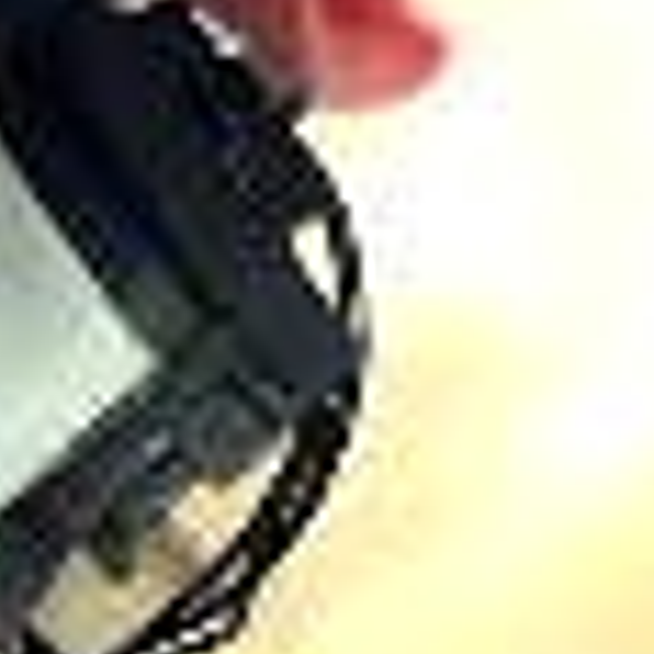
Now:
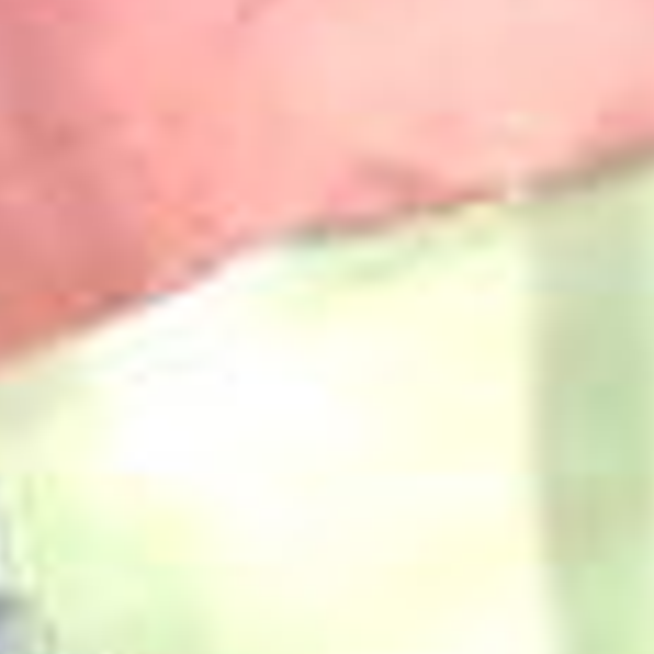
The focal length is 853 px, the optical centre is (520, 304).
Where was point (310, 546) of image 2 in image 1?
out of view
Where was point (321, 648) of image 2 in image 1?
out of view
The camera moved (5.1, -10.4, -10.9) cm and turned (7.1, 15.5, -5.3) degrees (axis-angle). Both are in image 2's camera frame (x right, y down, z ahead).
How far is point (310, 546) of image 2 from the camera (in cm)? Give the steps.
Match in image 1: out of view, so can't triangulate
Estimated depth ≈ 24.1 cm
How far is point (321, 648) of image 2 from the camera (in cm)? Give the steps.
Match in image 1: out of view, so can't triangulate
Estimated depth ≈ 24.9 cm
